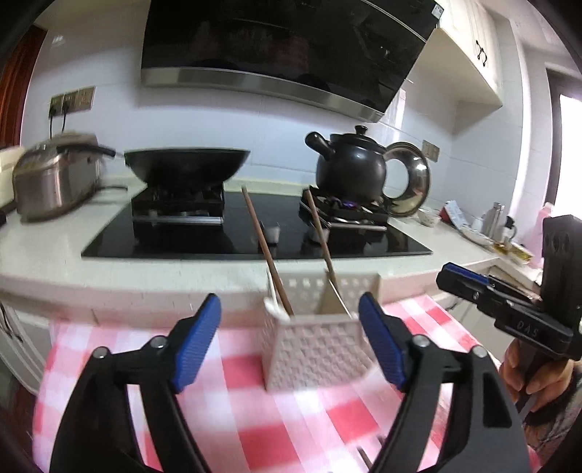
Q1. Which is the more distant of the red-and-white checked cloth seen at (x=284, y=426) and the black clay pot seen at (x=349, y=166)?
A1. Of the pair the red-and-white checked cloth seen at (x=284, y=426) and the black clay pot seen at (x=349, y=166), the one farther out is the black clay pot.

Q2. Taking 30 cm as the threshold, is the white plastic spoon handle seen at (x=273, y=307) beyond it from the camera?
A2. nope

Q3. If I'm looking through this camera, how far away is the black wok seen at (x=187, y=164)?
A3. The camera sees the black wok seen at (x=187, y=164) at a depth of 36.9 cm.

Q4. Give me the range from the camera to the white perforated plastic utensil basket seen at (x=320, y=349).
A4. The distance from the camera to the white perforated plastic utensil basket seen at (x=320, y=349) comes out to 21.0 cm.

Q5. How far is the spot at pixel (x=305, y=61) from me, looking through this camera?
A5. From where the picture was taken, the spot at pixel (x=305, y=61) is about 54.5 cm away.

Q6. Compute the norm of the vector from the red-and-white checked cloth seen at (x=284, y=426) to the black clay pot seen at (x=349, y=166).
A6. The actual distance between the red-and-white checked cloth seen at (x=284, y=426) and the black clay pot seen at (x=349, y=166) is close to 55.7 cm.

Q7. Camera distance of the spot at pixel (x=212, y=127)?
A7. The range from the camera to the spot at pixel (x=212, y=127) is 69.1 cm.

